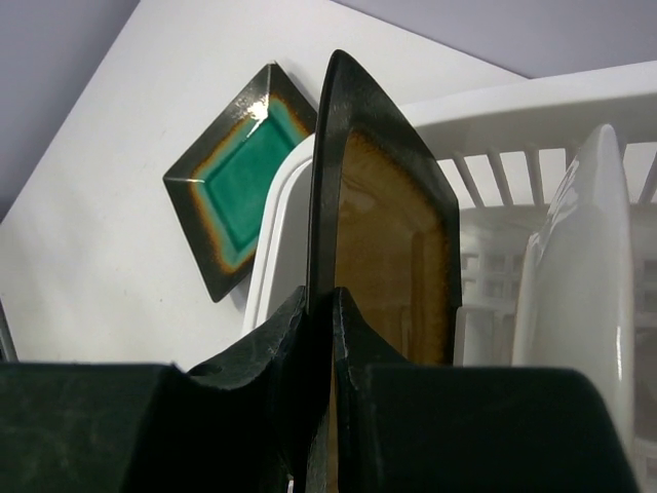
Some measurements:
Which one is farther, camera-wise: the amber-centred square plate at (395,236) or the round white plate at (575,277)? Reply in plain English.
The amber-centred square plate is the more distant one.
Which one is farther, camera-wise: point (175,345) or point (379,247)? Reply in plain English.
Point (175,345) is the more distant one.
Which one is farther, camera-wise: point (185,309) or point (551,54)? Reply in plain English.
Point (185,309) is the more distant one.
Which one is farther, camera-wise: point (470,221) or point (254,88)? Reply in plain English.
Point (254,88) is the more distant one.
